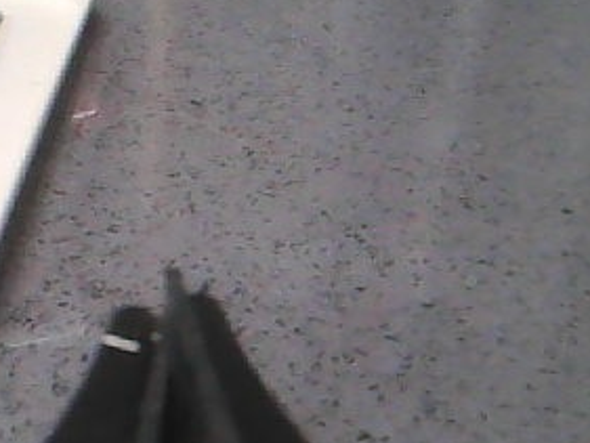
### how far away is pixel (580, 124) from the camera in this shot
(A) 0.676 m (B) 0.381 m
(B) 0.381 m

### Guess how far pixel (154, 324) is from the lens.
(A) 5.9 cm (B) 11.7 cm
(B) 11.7 cm

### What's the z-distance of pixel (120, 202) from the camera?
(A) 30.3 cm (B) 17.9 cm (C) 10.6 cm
(A) 30.3 cm

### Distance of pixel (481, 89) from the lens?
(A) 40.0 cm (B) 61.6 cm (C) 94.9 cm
(A) 40.0 cm

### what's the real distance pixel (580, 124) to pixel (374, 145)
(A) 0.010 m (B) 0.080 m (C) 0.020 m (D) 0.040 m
(B) 0.080 m

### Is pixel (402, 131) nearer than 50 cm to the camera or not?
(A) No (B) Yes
(B) Yes

